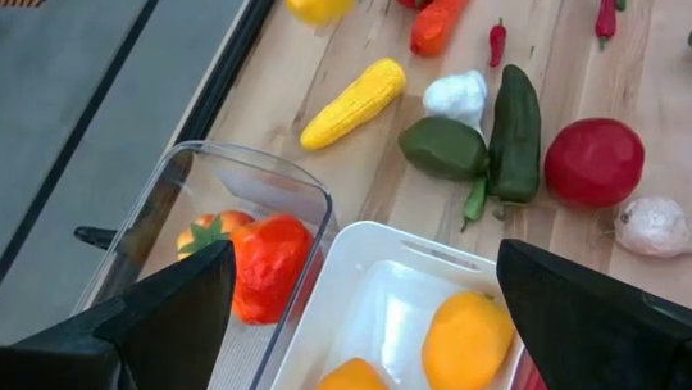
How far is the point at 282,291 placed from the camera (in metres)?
0.28

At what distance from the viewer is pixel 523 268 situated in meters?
0.10

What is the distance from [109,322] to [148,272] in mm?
392

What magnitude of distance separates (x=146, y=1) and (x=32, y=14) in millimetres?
730

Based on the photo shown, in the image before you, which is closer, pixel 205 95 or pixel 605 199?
pixel 605 199

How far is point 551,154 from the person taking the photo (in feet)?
1.07

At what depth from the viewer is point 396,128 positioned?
1.342ft

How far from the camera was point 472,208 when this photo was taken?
0.35 meters

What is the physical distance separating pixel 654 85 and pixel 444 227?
8.76 inches

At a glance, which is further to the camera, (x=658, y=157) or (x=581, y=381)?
(x=658, y=157)

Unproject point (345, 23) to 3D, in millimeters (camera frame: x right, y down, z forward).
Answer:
(-1, -197, 475)

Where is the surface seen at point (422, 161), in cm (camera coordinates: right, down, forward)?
(6.5, -2.9, 35.9)

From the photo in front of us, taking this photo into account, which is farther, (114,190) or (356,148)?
(114,190)

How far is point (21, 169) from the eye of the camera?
1.68 metres

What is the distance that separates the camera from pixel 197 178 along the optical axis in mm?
440

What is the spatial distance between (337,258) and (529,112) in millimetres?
207

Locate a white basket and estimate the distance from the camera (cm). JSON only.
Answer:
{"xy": [365, 289], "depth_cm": 35.2}

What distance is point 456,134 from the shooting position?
1.150ft
